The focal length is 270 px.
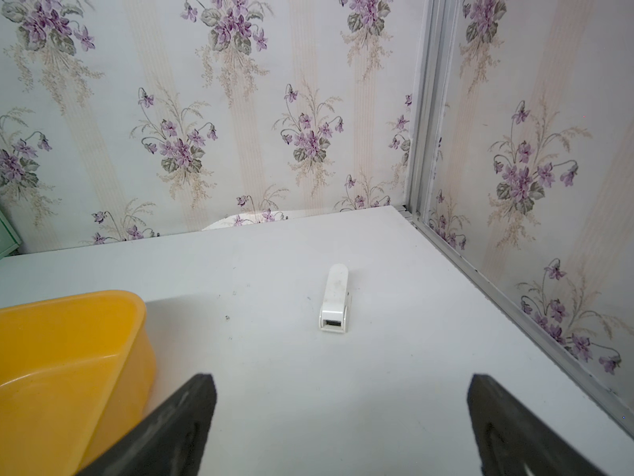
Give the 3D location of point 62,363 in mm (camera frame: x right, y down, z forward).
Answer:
(-228, 105, 255)

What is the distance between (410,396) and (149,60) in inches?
20.82

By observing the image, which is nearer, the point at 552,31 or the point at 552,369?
the point at 552,369

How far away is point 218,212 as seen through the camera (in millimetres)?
526

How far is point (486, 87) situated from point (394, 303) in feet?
1.064

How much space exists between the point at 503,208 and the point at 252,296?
364 mm

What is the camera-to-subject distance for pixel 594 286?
0.865 feet

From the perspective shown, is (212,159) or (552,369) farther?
(212,159)

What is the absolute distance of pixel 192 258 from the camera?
40.2cm

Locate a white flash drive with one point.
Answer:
[335, 300]

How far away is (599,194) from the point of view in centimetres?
25.0

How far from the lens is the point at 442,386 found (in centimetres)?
22.1

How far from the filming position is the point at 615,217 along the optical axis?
24.0 cm

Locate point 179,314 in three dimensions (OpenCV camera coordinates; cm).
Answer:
(-15.2, 8.0, 30.7)

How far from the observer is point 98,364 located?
25.5 cm

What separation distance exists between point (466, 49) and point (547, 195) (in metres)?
0.253

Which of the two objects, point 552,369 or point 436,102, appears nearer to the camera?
point 552,369

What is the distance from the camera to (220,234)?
0.460m
